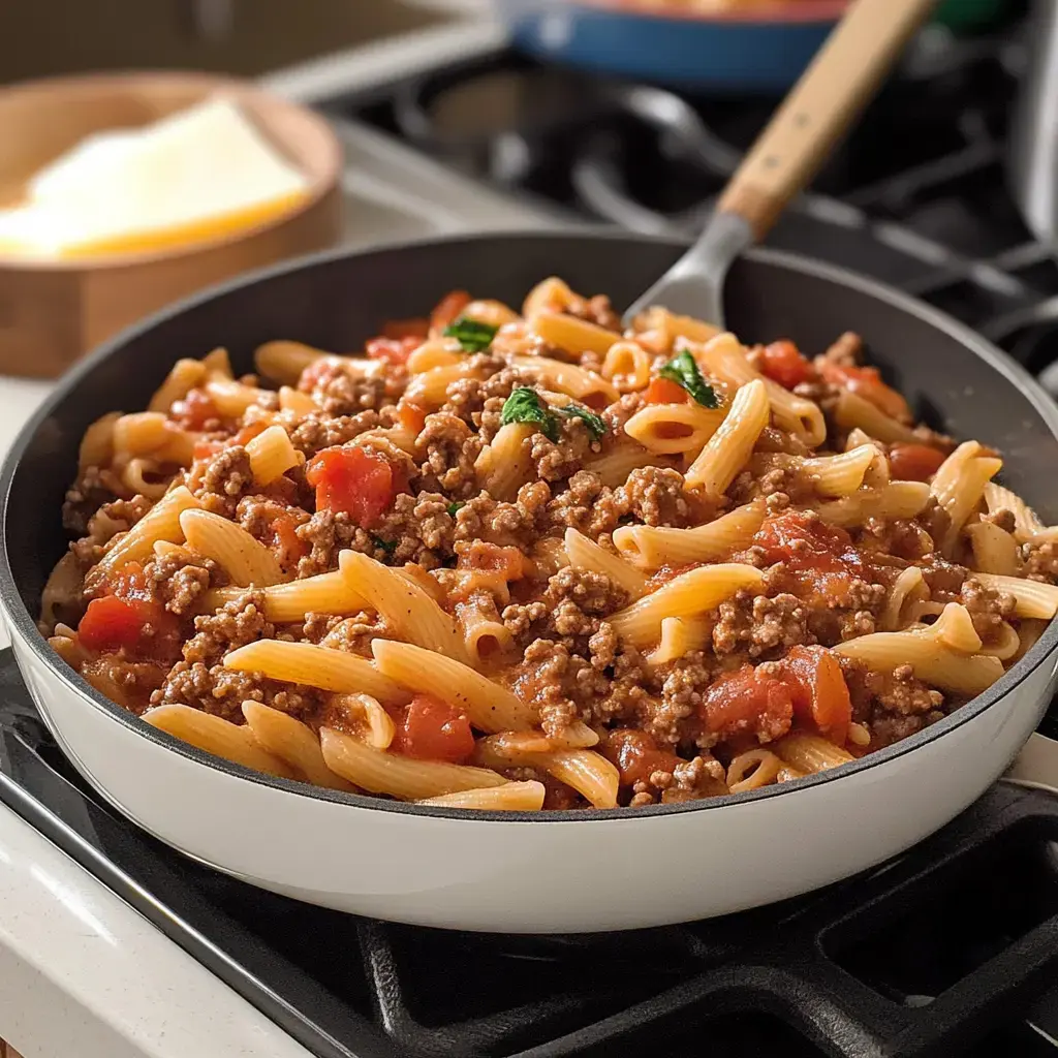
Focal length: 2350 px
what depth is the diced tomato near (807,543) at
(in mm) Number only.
669
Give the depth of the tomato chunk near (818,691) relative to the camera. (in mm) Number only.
631
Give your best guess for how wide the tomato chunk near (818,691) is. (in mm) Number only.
15
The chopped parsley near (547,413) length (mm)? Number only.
30
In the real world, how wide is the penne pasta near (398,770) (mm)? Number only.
11
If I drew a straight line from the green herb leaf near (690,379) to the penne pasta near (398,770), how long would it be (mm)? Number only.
161
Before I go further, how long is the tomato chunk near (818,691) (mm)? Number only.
29
